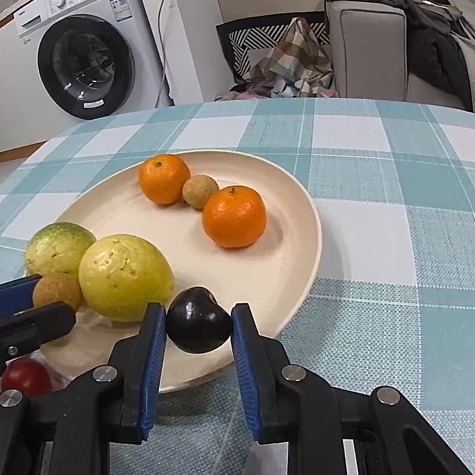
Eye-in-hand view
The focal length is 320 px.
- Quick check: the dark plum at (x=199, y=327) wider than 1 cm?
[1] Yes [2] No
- [1]
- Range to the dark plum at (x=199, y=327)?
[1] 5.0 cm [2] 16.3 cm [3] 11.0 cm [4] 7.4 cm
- [3]
